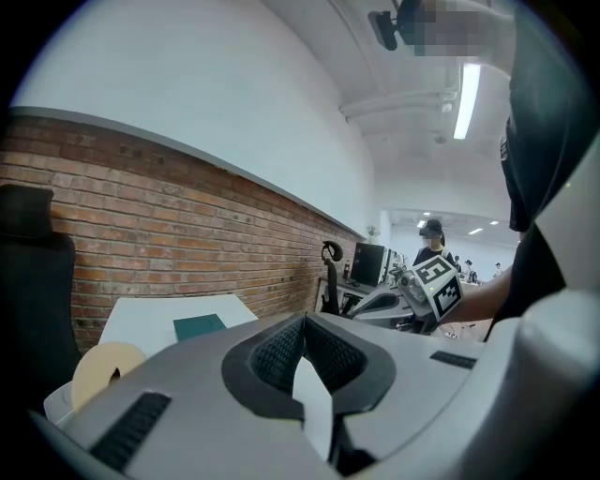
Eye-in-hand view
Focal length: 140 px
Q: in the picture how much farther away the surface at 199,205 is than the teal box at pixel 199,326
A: Close to 0.9 ft.
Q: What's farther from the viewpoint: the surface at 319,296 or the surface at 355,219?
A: The surface at 355,219 is farther.
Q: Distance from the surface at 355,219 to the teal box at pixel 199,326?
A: Around 6.9 ft.
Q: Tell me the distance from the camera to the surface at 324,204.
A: Close to 4.2 ft.
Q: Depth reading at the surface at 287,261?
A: Maybe 3.9 ft.
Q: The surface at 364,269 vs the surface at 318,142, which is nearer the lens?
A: Looks like the surface at 318,142.
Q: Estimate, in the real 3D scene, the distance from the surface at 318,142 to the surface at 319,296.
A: That's roughly 5.4 ft.
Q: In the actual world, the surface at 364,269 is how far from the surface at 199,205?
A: Looks like 5.5 ft.
